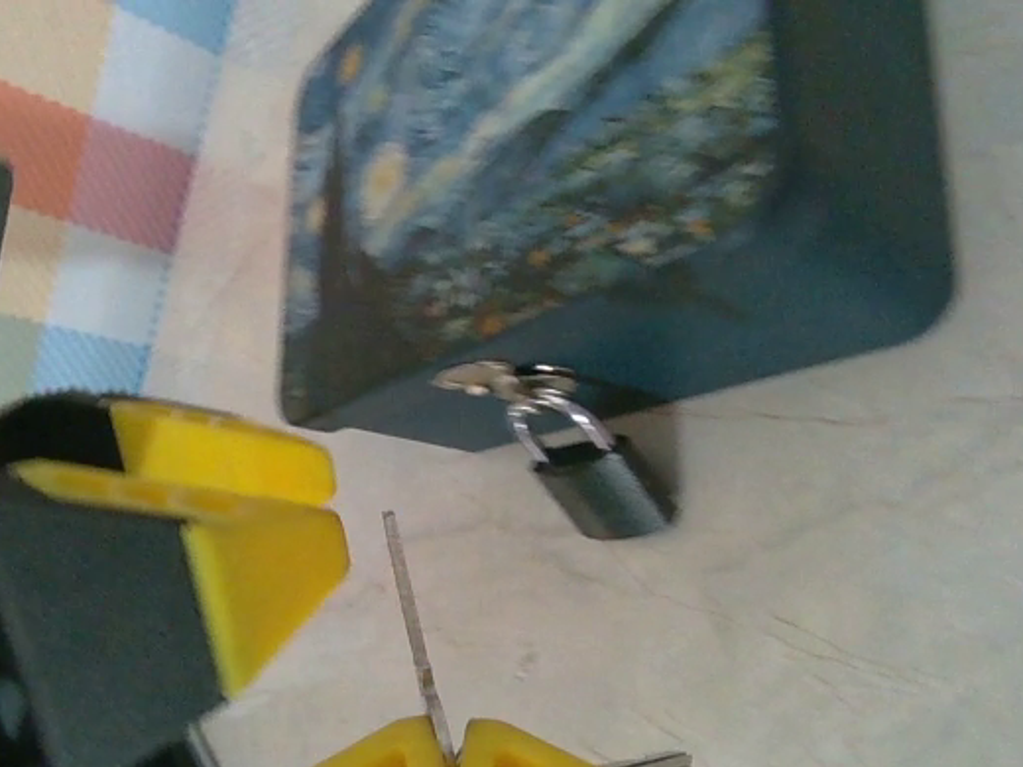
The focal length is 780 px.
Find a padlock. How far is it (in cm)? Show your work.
Pixel: (597, 476)
Endpoints: (533, 398), (643, 534)
Size in pixels = √((643 - 533)² + (534 - 398)²) = 175 px
Physical size ≈ 4.8 cm
Depth = focal length · physical size / size in pixels = 780 · 4.8 / 175 = 21.4 cm
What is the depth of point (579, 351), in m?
0.18
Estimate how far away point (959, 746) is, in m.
0.15
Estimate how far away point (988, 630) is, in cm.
14.9
